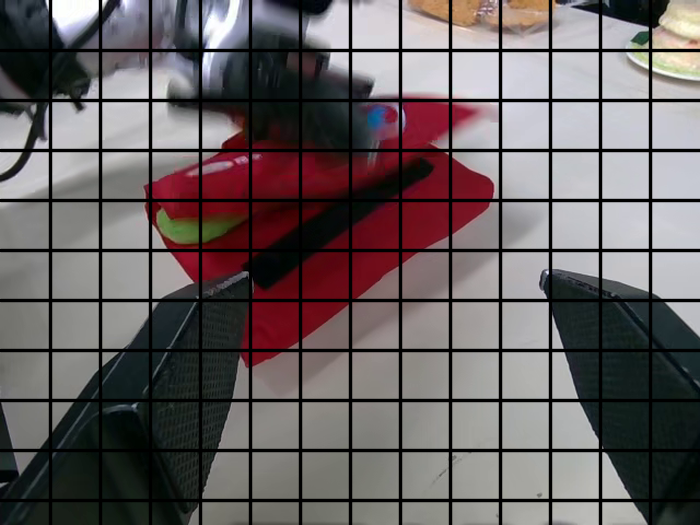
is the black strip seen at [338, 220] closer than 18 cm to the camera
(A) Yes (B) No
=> (B) No
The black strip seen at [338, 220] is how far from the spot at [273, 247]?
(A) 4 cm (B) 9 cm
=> (A) 4 cm
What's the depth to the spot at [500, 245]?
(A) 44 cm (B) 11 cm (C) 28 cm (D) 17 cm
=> (C) 28 cm
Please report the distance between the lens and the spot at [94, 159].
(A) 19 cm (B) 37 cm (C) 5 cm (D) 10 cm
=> (B) 37 cm
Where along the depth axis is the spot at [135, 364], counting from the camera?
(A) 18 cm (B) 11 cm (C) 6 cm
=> (C) 6 cm
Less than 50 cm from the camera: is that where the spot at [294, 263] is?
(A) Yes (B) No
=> (A) Yes
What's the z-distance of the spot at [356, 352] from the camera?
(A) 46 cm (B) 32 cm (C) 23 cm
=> (C) 23 cm
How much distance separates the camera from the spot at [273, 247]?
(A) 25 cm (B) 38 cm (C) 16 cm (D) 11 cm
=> (A) 25 cm
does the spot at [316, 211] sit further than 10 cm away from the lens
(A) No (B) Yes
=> (B) Yes
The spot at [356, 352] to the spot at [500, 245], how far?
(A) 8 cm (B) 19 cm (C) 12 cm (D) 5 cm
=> (C) 12 cm
